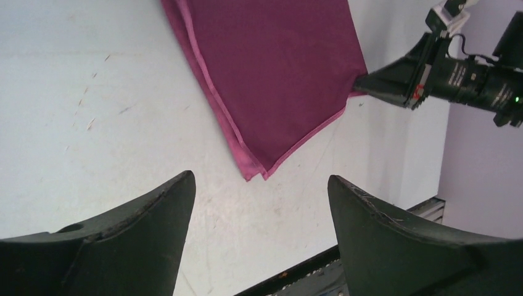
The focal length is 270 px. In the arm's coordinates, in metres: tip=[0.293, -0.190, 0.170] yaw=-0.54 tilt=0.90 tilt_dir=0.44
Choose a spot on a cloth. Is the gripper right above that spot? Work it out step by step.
Cloth: at (273, 50)
Where the gripper would land: (173, 144)
Error right in the image ≈ 0.127 m
Error up in the image ≈ 0.105 m
Image right, in the arm's axes = (cos(yaw), sin(yaw)) = (cos(-0.54), sin(-0.54)) = (0.858, -0.514)
Image up, in the arm's axes = (-sin(yaw), cos(yaw)) = (0.514, 0.858)
Move = error right × image right + error up × image up = 0.127 × (0.858, -0.514) + 0.105 × (0.514, 0.858) = (0.163, 0.025) m
Target = tip + move = (0.293, -0.190) + (0.163, 0.025) = (0.456, -0.165) m
Length of the move = √(0.163² + 0.025²) = 0.165 m
Lined up (within 0.02 m)? 0.165 ≥ 0.02, so no
